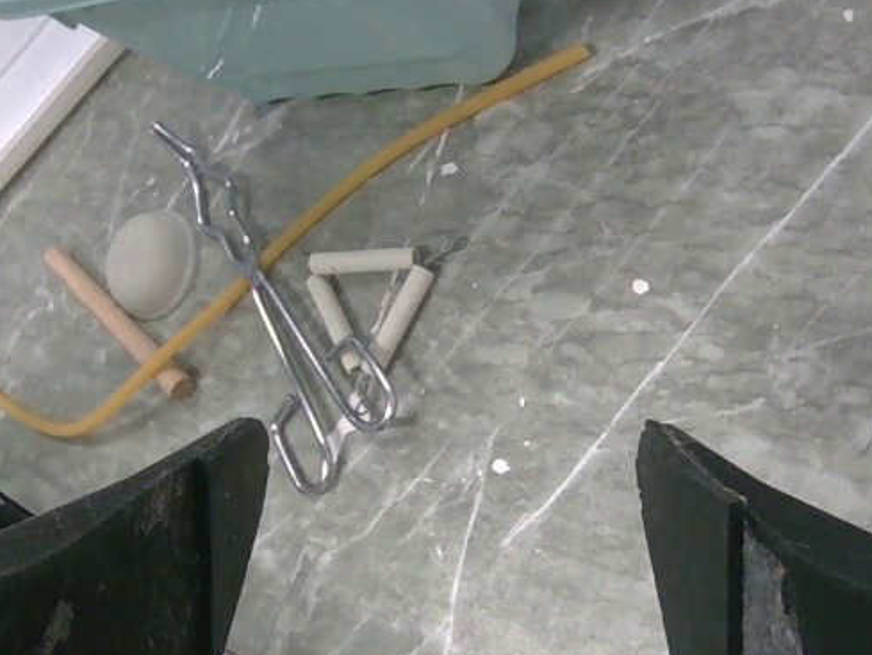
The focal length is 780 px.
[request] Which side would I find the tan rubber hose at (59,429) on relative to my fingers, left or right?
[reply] left
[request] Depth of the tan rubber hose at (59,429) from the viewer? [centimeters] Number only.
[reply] 44.5
